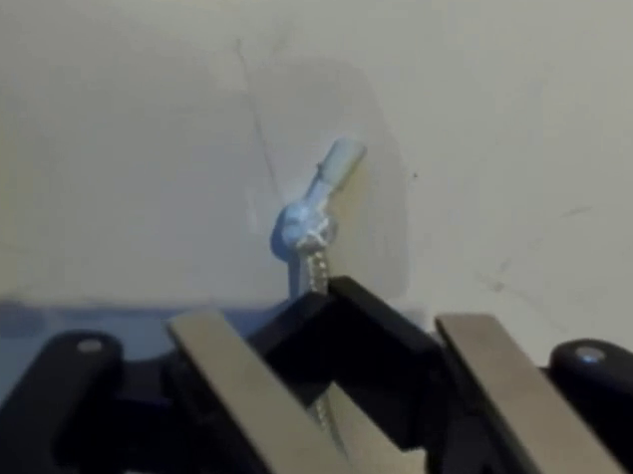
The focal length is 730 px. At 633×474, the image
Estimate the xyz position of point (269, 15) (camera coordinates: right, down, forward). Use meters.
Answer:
(-0.010, -0.046, 0.151)

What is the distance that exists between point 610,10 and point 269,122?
0.254ft

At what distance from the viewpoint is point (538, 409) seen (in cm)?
10.4

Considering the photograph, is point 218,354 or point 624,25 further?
point 624,25

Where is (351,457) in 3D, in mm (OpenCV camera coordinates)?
(8, 52, 177)

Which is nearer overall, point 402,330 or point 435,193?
point 402,330

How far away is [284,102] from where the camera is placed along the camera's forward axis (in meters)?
0.155

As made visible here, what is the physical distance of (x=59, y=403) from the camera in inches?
3.97

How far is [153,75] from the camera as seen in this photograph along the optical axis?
14.7 cm

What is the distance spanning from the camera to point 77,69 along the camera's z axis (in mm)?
143

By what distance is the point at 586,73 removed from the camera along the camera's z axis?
0.560 feet

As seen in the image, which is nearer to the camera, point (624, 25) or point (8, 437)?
point (8, 437)

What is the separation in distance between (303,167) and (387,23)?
0.114ft

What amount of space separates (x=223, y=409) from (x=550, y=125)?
108 millimetres

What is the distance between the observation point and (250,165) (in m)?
0.156

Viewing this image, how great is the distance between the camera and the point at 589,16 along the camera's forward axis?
0.168 metres

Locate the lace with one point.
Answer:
(308,226)

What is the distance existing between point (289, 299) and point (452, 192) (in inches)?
1.70
